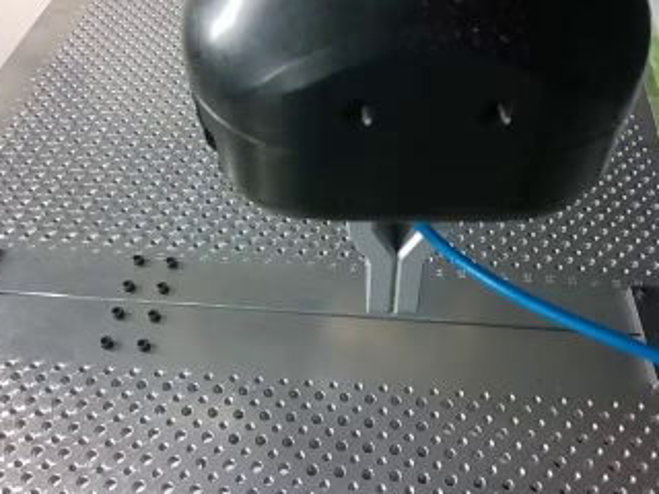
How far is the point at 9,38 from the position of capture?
1.730 m

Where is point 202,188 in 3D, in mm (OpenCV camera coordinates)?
(-130, -60, 647)

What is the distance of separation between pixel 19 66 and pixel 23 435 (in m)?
0.511

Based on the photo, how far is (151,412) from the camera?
478mm

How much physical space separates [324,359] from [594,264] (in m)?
0.271

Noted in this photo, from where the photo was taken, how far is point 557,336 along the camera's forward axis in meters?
0.524

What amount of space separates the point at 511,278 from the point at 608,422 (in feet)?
0.493

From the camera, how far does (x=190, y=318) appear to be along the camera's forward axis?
1.763 ft

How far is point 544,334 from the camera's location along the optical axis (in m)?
0.525

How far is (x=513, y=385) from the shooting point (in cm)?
49.3

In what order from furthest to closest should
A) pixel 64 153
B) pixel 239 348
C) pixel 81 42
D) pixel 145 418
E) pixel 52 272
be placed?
pixel 81 42 > pixel 64 153 > pixel 52 272 > pixel 239 348 > pixel 145 418

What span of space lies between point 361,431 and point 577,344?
200 mm

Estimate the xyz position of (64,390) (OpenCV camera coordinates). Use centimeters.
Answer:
(-20.5, 11.1, 49.1)

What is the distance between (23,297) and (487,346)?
0.401m

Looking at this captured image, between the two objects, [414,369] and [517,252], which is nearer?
[414,369]

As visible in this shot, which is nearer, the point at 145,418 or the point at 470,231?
the point at 145,418

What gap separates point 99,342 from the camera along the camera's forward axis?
20.33 inches

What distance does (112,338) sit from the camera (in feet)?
1.717

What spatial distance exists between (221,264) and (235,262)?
0.52 inches

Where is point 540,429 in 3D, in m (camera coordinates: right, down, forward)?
(0.160, 0.138, 0.467)

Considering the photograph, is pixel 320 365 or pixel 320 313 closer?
pixel 320 365

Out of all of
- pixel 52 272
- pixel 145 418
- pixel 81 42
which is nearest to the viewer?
pixel 145 418

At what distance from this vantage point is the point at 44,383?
0.495m
